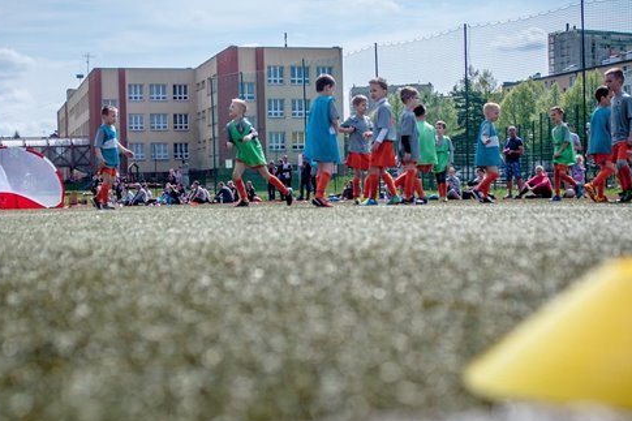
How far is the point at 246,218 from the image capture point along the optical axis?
1015 centimetres

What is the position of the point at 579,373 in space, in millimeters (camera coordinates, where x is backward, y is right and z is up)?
(-1963, 535, -331)

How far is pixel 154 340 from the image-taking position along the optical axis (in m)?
2.59

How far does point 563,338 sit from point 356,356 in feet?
1.63

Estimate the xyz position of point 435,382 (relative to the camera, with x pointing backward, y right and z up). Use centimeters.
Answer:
(-209, 26, -37)

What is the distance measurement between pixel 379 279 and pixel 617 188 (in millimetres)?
31383

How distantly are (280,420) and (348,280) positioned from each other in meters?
1.98

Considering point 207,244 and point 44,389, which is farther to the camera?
point 207,244

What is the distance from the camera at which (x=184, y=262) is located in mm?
4689

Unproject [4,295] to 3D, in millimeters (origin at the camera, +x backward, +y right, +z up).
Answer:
(-3629, -1170, -318)

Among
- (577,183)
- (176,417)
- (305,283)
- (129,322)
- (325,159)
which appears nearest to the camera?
(176,417)

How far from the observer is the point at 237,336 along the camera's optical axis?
8.56ft

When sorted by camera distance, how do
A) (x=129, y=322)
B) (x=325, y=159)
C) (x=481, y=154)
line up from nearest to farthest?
(x=129, y=322) → (x=325, y=159) → (x=481, y=154)

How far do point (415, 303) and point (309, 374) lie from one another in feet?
3.47

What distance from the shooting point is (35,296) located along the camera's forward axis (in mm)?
3561

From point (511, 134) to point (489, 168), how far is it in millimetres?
5098

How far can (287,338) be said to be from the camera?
8.49 ft

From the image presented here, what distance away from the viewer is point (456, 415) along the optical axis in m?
1.83

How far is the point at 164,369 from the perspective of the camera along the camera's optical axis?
223 centimetres

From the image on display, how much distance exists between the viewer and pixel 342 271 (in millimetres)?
4062

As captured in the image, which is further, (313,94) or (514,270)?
(313,94)

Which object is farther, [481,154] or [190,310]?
[481,154]

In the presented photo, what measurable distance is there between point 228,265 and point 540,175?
19.2m
